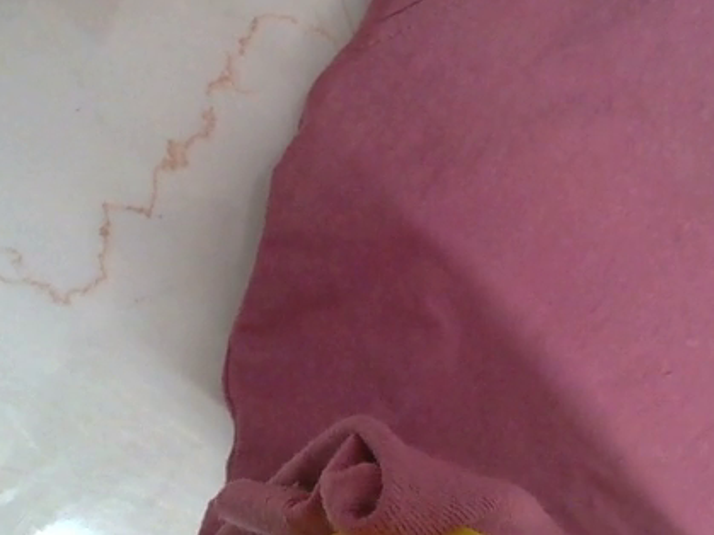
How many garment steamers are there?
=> There are no garment steamers in view.
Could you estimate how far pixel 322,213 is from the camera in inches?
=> roughly 7.1in
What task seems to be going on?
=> A piece of fabric seems to be being handled, perhaps folded or spread out.
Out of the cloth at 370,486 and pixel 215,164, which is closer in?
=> the cloth at 370,486
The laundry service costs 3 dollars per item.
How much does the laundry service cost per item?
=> The laundry service costs 3 dollars per item.
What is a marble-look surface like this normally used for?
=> Flooring or countertops
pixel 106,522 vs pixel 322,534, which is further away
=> pixel 106,522
